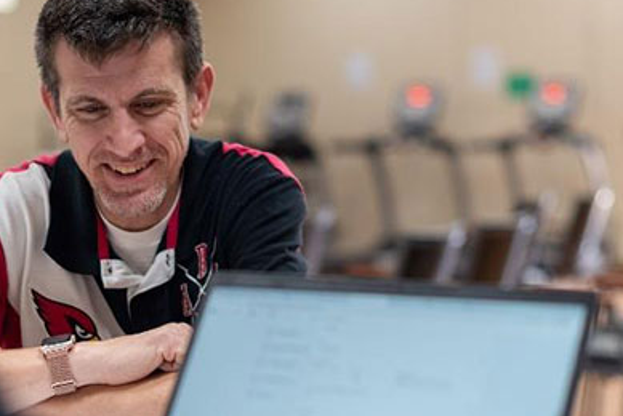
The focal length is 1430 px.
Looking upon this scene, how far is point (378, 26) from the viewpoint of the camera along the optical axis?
1240cm

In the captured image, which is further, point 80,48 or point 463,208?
point 463,208

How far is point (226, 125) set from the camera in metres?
13.0

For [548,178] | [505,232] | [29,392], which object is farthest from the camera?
[548,178]

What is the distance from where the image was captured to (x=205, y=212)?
2083 mm

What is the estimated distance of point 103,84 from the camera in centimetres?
202

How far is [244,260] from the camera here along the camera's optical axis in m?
2.05

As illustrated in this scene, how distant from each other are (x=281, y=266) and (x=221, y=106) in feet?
36.6

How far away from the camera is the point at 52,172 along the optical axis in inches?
84.2

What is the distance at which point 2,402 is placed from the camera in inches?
27.1

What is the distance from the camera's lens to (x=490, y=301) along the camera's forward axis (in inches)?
46.5

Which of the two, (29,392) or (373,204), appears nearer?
(29,392)

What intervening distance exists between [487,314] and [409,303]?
2.7 inches

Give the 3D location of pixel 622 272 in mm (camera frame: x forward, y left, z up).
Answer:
(5638, -1217, -254)

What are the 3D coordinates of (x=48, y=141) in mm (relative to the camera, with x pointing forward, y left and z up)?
(12327, 2270, 574)

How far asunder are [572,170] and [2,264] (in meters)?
9.91

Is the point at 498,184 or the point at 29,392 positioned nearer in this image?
the point at 29,392

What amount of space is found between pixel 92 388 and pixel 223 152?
0.44m

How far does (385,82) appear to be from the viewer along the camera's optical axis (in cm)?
1238

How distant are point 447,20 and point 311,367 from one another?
11057 mm

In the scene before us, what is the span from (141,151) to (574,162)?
9.89 m

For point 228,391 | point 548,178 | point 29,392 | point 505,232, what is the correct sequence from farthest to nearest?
point 548,178, point 505,232, point 29,392, point 228,391

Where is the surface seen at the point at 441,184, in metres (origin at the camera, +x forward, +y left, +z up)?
(12.14, -1.10, 0.20)
